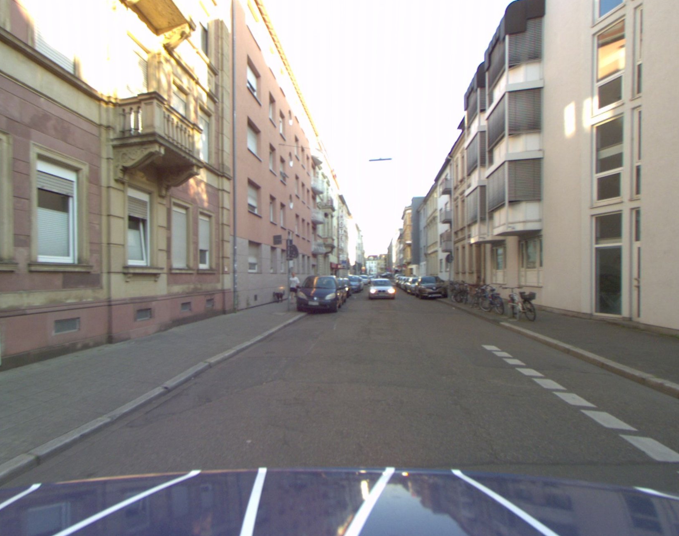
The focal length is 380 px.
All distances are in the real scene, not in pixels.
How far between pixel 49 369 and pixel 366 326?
9.18m

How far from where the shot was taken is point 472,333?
1202 cm

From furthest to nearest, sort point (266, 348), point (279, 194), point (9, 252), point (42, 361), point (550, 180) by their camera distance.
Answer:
1. point (279, 194)
2. point (550, 180)
3. point (266, 348)
4. point (42, 361)
5. point (9, 252)

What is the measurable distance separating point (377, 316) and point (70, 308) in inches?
470

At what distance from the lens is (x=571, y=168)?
1511 centimetres

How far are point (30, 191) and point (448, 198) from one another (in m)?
38.1

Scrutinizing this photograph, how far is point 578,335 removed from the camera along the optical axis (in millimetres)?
11404

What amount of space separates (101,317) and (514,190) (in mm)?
16281

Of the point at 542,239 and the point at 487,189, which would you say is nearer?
the point at 542,239

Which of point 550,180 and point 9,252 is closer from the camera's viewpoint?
point 9,252

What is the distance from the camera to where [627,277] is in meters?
12.9

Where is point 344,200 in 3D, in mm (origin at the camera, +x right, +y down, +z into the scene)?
(5, -10516, 60763)

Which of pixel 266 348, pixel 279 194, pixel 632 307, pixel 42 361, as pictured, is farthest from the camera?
pixel 279 194

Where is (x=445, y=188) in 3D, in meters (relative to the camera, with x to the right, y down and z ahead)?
(8.81, -7.03, 36.67)

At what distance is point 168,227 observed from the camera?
9.68m

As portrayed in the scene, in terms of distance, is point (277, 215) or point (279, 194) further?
point (279, 194)

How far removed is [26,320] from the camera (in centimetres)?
517

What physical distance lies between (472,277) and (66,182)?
27108mm

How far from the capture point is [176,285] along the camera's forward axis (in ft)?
33.2

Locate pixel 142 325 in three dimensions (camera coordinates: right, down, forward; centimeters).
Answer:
(-474, 137, 822)

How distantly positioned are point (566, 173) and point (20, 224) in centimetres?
1662

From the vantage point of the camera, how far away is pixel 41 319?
5.41 m

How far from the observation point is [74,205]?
645 cm
